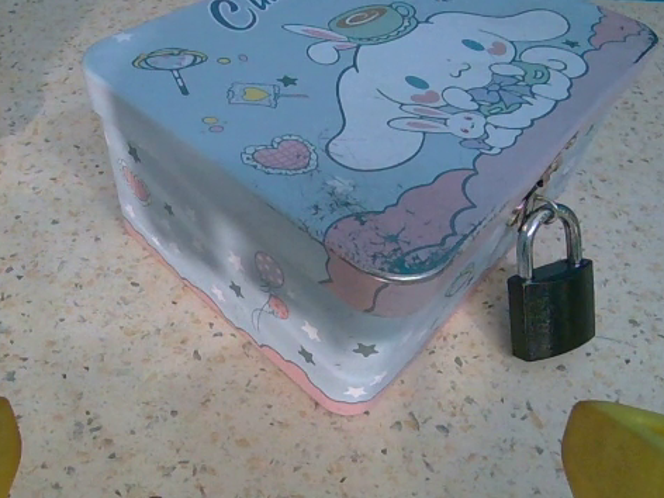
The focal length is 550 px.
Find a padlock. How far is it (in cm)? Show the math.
Pixel: (552, 284)
Edge pixels: (546, 198), (554, 357)
Span in the image = sqrt((554 - 546)^2 + (357 - 198)^2) = 159 px
True span: about 5.3 cm
Distance from the camera = focal length * true span / span in the image = 550 * 5.3 / 159 = 18.3 cm
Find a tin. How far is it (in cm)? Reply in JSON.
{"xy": [365, 104], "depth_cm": 16.0}
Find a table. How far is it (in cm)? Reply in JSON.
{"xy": [111, 372], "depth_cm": 18.0}
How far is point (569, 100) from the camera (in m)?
0.167
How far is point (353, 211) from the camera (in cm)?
13.0
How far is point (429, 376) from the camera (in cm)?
18.5
